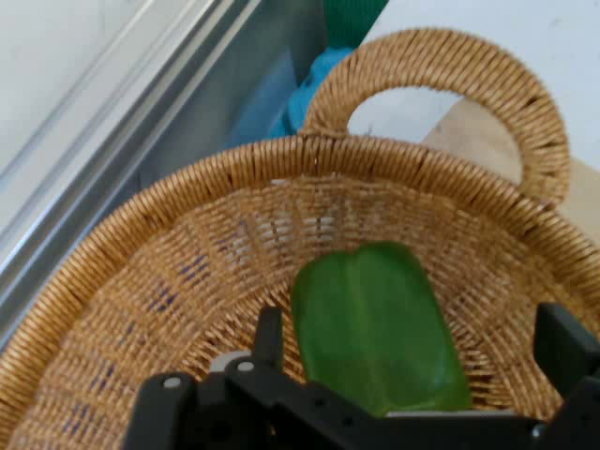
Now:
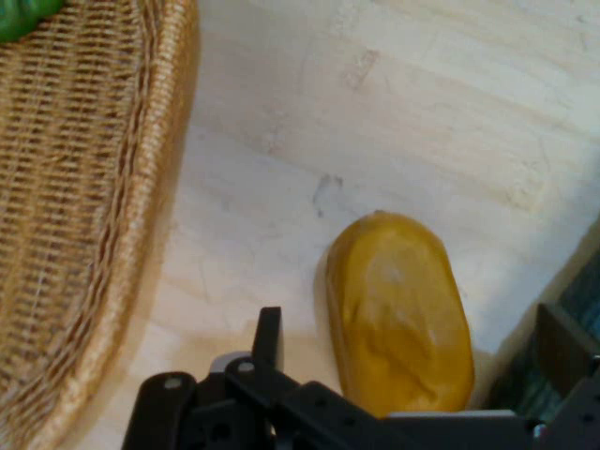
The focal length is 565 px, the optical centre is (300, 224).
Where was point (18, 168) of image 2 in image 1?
out of view
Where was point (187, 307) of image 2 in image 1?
out of view
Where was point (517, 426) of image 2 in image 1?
on the gripper
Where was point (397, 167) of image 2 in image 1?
out of view
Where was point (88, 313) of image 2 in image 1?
out of view
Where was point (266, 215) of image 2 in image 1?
out of view
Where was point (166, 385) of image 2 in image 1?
on the gripper
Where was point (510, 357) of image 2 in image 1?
out of view
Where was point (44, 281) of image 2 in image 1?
out of view
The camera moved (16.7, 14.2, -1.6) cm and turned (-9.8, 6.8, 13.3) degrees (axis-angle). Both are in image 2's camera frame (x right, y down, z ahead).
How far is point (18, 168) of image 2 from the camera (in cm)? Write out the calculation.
In image 1: out of view, so can't triangulate
Depth by eye ≈ 28.8 cm
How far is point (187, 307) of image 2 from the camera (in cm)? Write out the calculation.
In image 1: out of view, so can't triangulate
Depth by eye ≈ 26.9 cm
